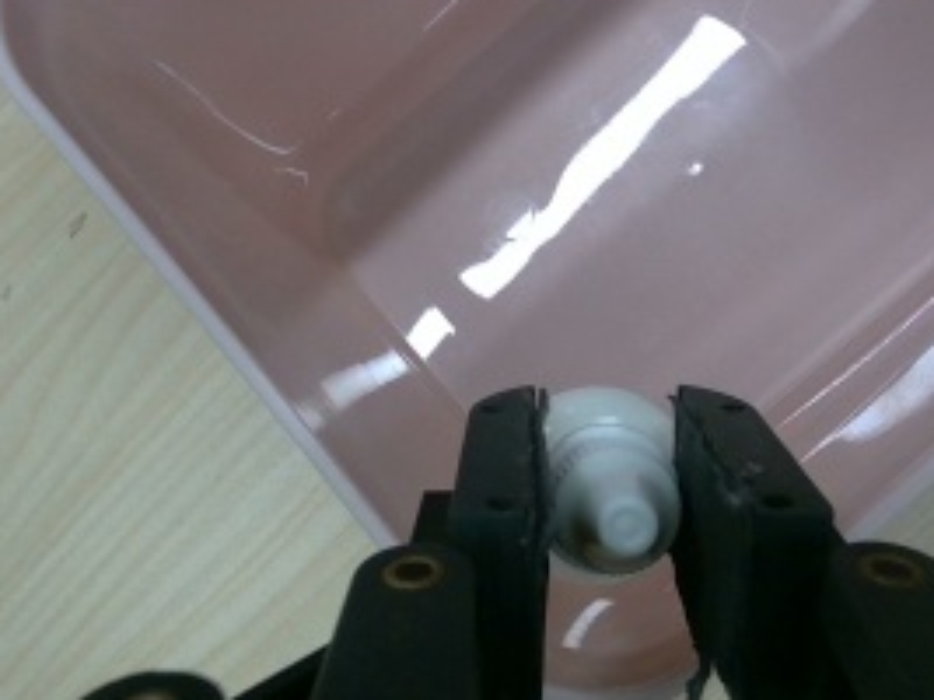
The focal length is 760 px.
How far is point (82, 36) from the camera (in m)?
0.133
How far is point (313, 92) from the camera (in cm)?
20.1
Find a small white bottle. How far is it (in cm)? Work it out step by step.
Position in the image: (610, 435)
Opposite edges: (606, 391), (617, 573)
Size in the image = √((617 − 606)² + (573 − 391)²) = 182 px
Physical size ≈ 2.3 cm
Distance = focal length × physical size ÷ size in the image = 760 × 2.3 ÷ 182 = 9.6 cm
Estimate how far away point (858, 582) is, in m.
0.065
